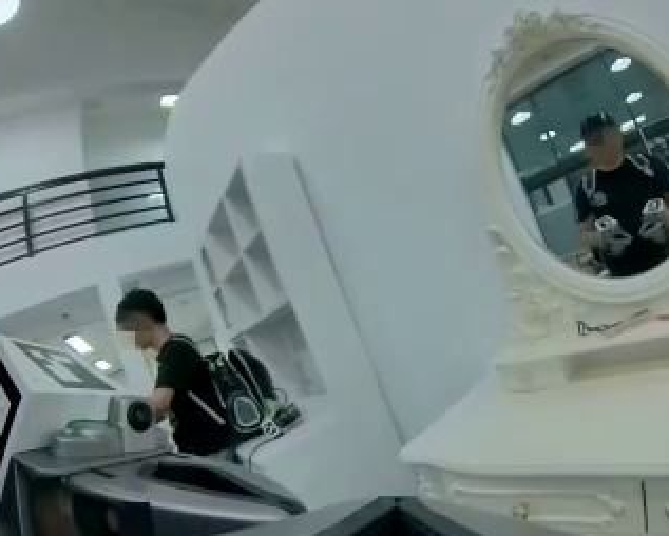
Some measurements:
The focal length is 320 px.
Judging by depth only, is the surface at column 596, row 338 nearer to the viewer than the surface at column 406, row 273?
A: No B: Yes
B: Yes
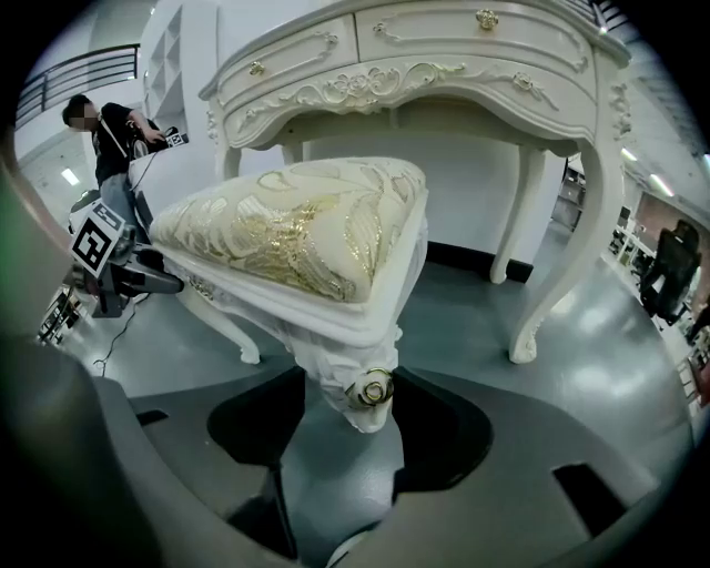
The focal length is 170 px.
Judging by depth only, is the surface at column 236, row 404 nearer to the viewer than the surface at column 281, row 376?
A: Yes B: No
A: Yes
